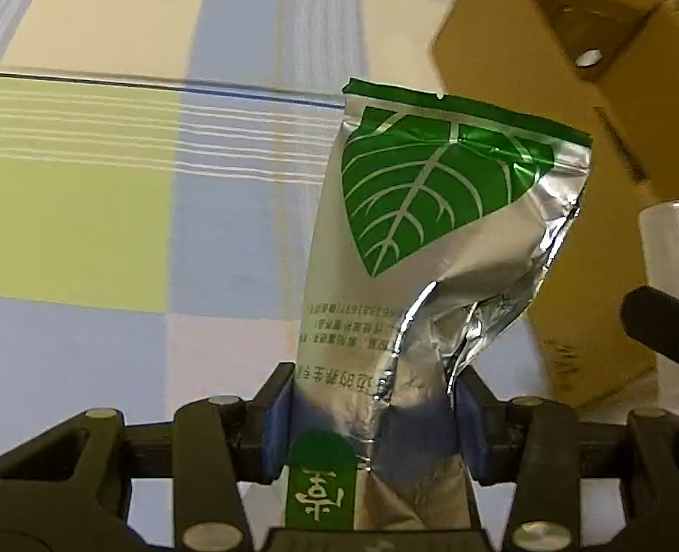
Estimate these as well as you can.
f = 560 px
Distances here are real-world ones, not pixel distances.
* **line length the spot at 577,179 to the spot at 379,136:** 5.5 cm
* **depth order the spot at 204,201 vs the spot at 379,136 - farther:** the spot at 204,201
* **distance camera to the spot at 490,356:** 35.0 cm
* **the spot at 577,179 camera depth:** 14.1 cm
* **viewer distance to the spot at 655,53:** 45.7 cm
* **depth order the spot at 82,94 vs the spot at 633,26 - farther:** the spot at 633,26
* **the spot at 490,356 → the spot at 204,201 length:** 20.5 cm
